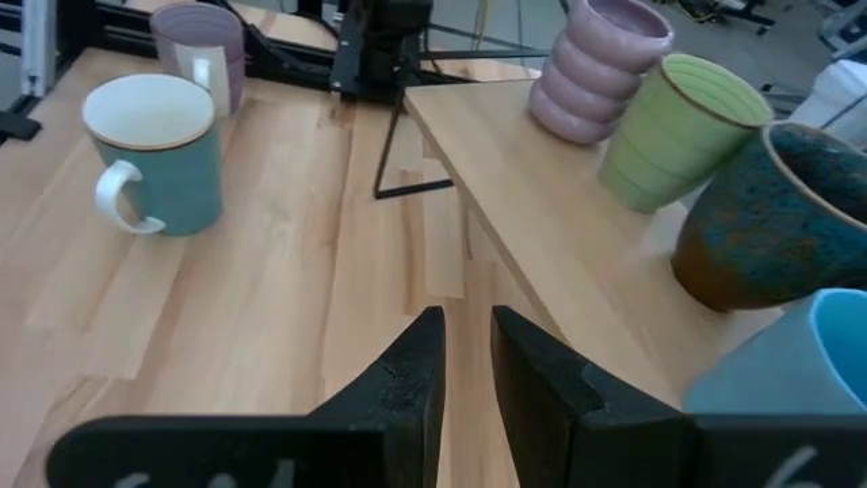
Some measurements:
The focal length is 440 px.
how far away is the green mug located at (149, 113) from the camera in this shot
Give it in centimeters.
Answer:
34.6 centimeters
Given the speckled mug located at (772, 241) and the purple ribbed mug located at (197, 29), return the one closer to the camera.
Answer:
the speckled mug
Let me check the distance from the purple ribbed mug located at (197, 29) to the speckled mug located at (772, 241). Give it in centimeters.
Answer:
53.7 centimeters
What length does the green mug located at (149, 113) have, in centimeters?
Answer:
13.9 centimeters
